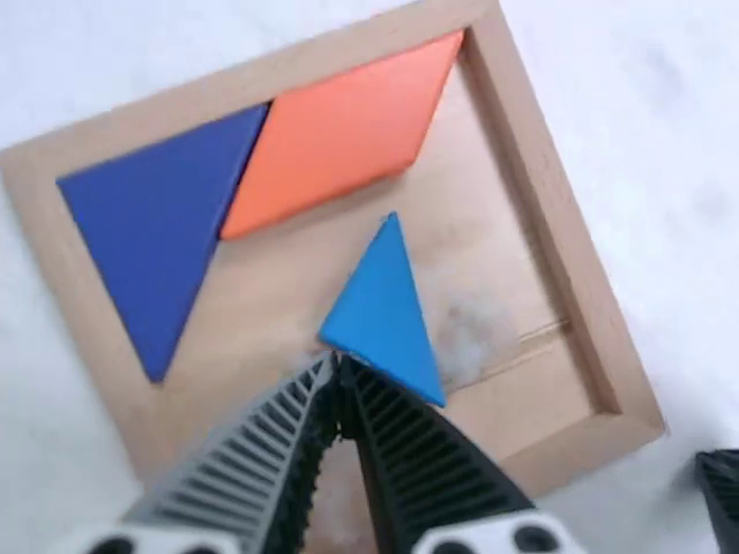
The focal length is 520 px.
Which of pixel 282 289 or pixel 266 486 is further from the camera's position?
pixel 282 289

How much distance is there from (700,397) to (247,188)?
5.39 inches

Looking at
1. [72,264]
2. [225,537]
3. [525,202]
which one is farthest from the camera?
[525,202]

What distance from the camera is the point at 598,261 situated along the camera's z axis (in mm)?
134

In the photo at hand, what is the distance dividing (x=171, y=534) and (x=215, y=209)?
0.069m

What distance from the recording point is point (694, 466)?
0.148 m

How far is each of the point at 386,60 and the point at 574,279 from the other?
0.071 meters

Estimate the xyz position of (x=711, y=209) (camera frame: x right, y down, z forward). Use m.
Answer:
(0.099, -0.020, 0.151)

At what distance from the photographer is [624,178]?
147 mm

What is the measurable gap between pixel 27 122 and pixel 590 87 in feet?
0.477

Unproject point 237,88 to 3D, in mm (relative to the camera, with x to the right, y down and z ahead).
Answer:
(-30, -44, 120)

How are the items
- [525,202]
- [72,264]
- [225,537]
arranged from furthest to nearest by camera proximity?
[525,202] → [72,264] → [225,537]

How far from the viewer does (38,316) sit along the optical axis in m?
0.123

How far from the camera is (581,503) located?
5.63 inches

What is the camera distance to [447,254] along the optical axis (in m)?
0.134

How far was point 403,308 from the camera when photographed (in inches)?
4.96

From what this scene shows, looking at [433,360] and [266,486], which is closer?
[266,486]

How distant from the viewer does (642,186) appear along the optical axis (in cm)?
14.8

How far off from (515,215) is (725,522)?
8.8 centimetres

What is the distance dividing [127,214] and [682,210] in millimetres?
147

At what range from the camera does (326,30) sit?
13.5 centimetres

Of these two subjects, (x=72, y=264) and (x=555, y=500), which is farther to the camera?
(x=555, y=500)

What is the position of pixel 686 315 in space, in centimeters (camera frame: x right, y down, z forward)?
(9.0, 1.1, 14.9)
